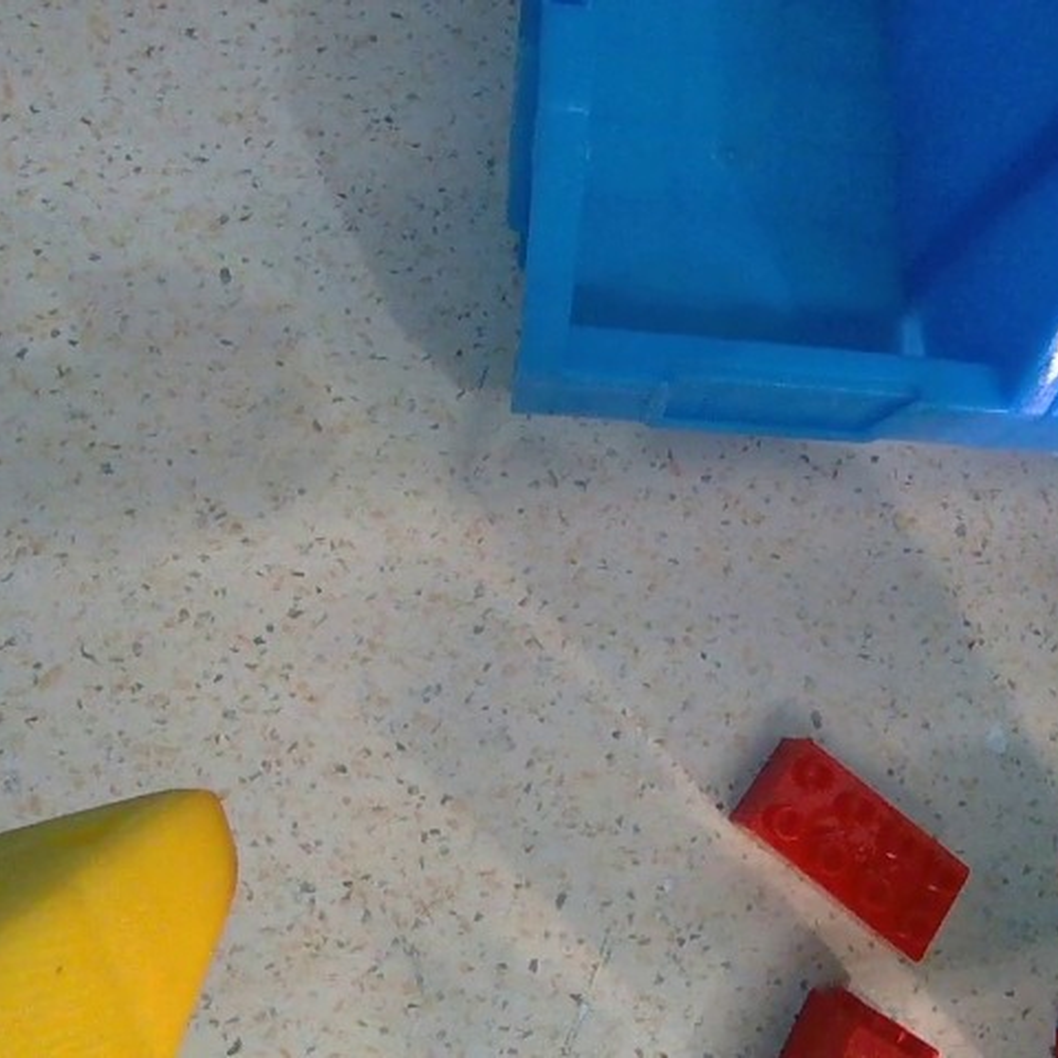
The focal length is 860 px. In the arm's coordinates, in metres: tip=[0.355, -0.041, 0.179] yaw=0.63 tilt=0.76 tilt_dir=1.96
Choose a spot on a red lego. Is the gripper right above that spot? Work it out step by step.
Red lego: at (812, 810)
Spot straight below the gripper: (524, 789)
Error right in the picture ~ 0.080 m
Error up in the picture ~ -0.005 m
Picture right, in the arm's axes = (cos(yaw), sin(yaw)) = (cos(0.63), sin(0.63)) = (0.808, 0.589)
Picture up, in the arm's axes = (-sin(yaw), cos(yaw)) = (-0.589, 0.808)
Move = error right * picture right + error up * picture up = 0.080 * (0.808, 0.589) + (-0.005) * (-0.589, 0.808) = (0.068, 0.043) m
Goal = tip + move = (0.355, -0.041) + (0.068, 0.043) = (0.423, 0.002) m
Length of the move = sqrt(0.068**2 + 0.043**2) = 0.080 m
Lined up (within 0.02 m)? 0.080 >= 0.02, so no
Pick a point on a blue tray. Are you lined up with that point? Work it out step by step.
Blue tray: at (805, 219)
Spot straight below the gripper: (524, 789)
Error right in the picture ~ 0.093 m
Error up in the picture ~ 0.197 m
Picture right, in the arm's axes = (cos(yaw), sin(yaw)) = (cos(0.63), sin(0.63)) = (0.808, 0.589)
Picture up, in the arm's axes = (-sin(yaw), cos(yaw)) = (-0.589, 0.808)
Move = error right * picture right + error up * picture up = 0.093 * (0.808, 0.589) + 0.197 * (-0.589, 0.808) = (-0.041, 0.214) m
Goal = tip + move = (0.355, -0.041) + (-0.041, 0.214) = (0.314, 0.173) m
Length of the move = sqrt((-0.041)**2 + 0.214**2) = 0.218 m
Lined up (within 0.02 m)? 0.218 >= 0.02, so no
